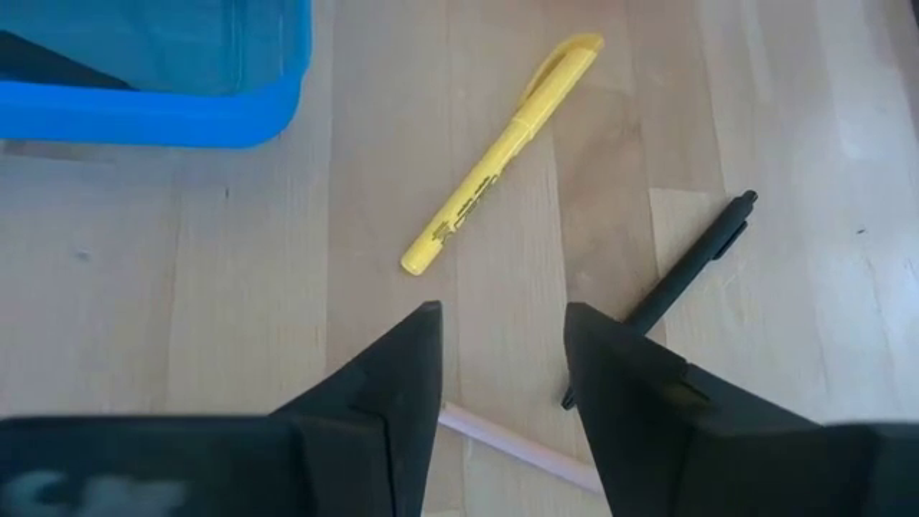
To wedge a folded napkin into the gap between the yellow highlighter at column 501, row 151 and the black pen at column 675, row 287, which side of the yellow highlighter at column 501, row 151 should it go against, from the camera's view: left or right?
right

If someone viewed this photo upside down, would the black pen at column 675, row 287 look higher than the thin pencil at column 506, row 440 to them?
no

If this image were projected onto a thin screen and watched from behind the screen, would the black pen at column 675, row 287 appear to the left or right of the thin pencil at column 506, row 440?
left

Viewing this photo on a small screen that starts at the top and scrolls down, which of the thin pencil at column 506, row 440 or the yellow highlighter at column 501, row 151 comes into view last?
the thin pencil

Scanning upward from the bottom edge of the image, which of the black pen at column 675, row 287 or the yellow highlighter at column 501, row 151 do you hit first?
the black pen

